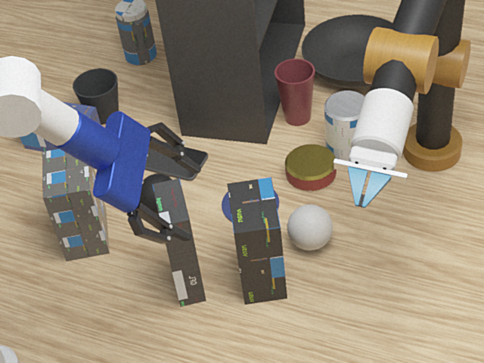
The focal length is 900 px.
Along the viewing direction, how far away is the ball located at (309,227)? 1.35 m
The jar located at (135,32) is how far from the camera? 1.70 m
Any idea how far the ball located at (309,227) is from the box located at (74,206)? 0.35 m
How far does the camera sit from the box located at (74,206)? 1.35 m
distance camera the spot at (463,45) 1.34 m
From where this photo was taken, how far away is the spot at (240,360)? 1.28 m
Give me the depth of the spot at (237,246). 1.25 m
